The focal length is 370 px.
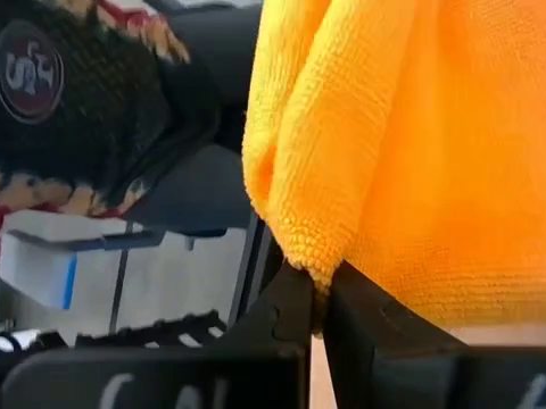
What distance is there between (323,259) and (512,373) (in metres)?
0.057

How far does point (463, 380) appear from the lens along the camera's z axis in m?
0.037

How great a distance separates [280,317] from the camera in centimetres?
6.6

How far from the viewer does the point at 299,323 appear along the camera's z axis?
0.064 meters

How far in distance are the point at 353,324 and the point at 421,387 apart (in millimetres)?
25

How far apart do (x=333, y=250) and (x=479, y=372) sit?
0.191ft

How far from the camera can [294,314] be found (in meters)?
0.067

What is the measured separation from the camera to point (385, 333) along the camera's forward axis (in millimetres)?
61

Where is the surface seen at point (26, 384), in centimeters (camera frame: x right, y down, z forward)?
(-2.3, 1.7, 3.5)

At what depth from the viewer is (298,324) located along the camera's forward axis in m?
0.064

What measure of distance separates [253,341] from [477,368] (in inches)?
1.30

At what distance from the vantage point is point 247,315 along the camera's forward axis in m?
0.067

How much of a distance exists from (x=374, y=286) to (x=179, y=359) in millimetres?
55

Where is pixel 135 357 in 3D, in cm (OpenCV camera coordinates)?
(-1.3, 1.4, 3.4)

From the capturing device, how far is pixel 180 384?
0.035m

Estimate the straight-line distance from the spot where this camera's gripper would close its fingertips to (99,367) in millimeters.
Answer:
80

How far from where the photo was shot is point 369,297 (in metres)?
0.075

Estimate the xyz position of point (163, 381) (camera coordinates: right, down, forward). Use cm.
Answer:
(-1.0, 1.7, 3.5)

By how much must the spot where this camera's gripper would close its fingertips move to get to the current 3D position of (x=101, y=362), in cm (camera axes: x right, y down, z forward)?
(-3.0, -0.4, -7.4)
